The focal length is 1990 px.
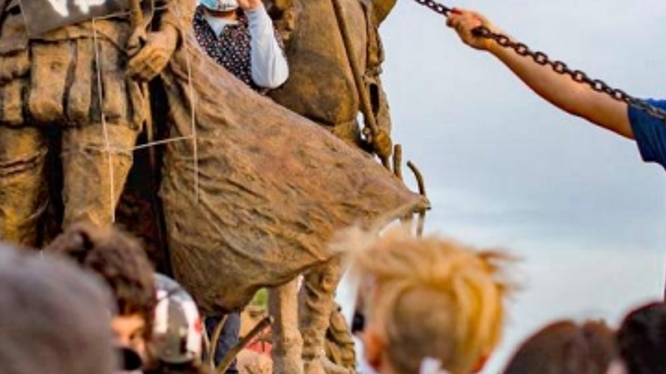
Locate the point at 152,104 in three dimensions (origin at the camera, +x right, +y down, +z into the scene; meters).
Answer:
(-0.86, -0.39, 9.44)

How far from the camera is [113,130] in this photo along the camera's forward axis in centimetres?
894

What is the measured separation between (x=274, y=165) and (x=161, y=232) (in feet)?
2.10

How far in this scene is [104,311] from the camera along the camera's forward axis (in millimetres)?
2446

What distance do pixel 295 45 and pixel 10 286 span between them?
10646mm

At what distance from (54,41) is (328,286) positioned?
12.8 ft

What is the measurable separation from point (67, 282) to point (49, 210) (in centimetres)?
679

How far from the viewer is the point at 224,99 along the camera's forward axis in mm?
9469

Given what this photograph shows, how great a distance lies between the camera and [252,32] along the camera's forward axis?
10668 mm

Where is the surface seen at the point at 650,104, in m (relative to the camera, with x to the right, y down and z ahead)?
(0.89, -0.23, 5.64)

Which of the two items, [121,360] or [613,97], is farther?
[613,97]

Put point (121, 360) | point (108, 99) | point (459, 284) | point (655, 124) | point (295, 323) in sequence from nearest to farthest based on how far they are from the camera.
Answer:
point (459, 284)
point (121, 360)
point (655, 124)
point (108, 99)
point (295, 323)

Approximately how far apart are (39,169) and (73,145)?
216mm

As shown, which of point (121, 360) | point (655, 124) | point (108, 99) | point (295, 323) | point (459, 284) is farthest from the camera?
point (295, 323)

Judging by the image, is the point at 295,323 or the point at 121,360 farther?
the point at 295,323

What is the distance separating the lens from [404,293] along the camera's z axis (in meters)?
3.33

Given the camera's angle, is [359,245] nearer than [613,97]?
Yes

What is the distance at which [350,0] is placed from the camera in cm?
1339

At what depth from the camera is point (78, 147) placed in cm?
891

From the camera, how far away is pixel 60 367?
7.62 feet

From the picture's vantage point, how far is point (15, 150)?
893 centimetres

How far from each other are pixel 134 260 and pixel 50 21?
4.62m

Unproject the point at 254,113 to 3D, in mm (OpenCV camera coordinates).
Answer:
(-379, -352, 9588)
